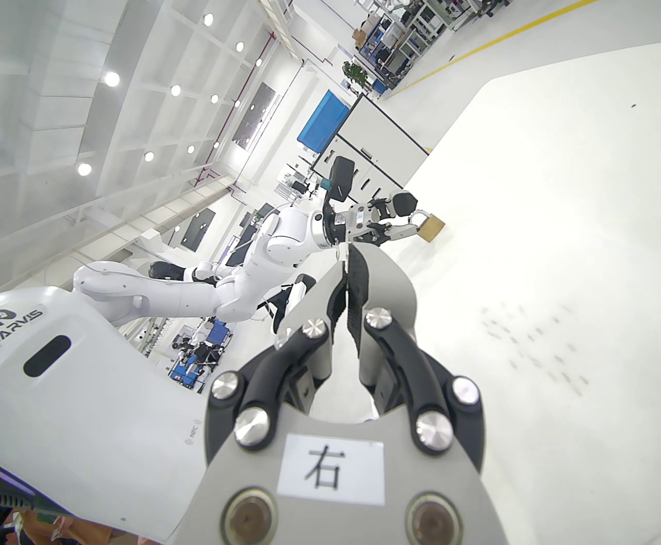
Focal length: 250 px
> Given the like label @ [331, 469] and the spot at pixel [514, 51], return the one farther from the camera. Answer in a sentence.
The spot at pixel [514, 51], it's more distant.
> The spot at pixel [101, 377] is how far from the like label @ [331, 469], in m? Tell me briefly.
About 0.467 metres, straight-line.
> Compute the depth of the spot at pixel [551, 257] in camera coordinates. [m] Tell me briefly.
Somewhere near 0.240 metres.
